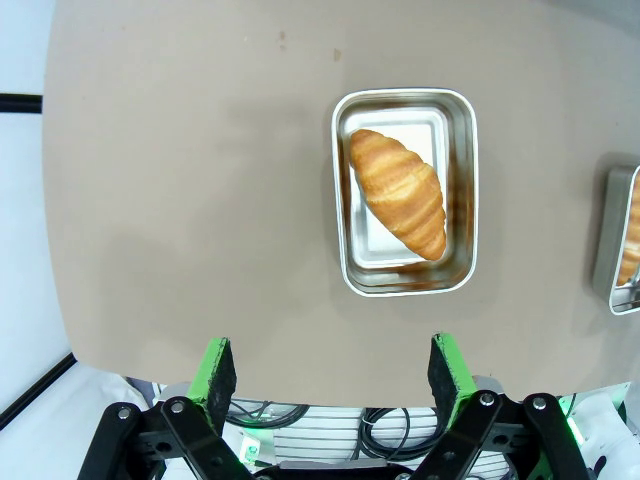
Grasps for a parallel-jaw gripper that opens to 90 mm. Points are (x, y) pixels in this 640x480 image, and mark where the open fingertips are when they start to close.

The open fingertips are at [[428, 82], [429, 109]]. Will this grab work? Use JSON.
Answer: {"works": true}

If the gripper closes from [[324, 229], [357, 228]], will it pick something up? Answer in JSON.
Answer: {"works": true}

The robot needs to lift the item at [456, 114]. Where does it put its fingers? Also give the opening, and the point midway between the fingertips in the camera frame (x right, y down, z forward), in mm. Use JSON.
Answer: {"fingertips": [[448, 171], [479, 170]], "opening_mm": 35, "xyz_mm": [145, -74, 340]}

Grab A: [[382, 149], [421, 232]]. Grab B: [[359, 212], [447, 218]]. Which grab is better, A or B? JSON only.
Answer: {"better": "B", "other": "too_narrow"}

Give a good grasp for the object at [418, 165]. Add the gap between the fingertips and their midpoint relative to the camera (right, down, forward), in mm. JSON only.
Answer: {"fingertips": [[369, 223], [436, 159]], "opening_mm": 90, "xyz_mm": [79, -51, 337]}

